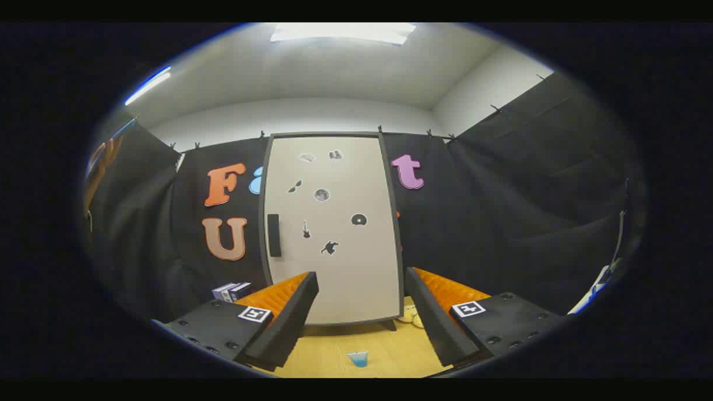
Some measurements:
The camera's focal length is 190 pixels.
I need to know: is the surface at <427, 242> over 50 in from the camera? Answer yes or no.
No.
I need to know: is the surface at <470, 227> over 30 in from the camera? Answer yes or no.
Yes.
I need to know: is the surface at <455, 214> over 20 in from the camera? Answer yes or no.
Yes.
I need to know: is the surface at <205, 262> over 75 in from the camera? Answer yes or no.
No.
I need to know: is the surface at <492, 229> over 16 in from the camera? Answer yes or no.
Yes.
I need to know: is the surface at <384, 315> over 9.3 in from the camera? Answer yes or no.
Yes.
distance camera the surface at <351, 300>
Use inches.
The camera is 18.8 in from the surface at <351, 300>.
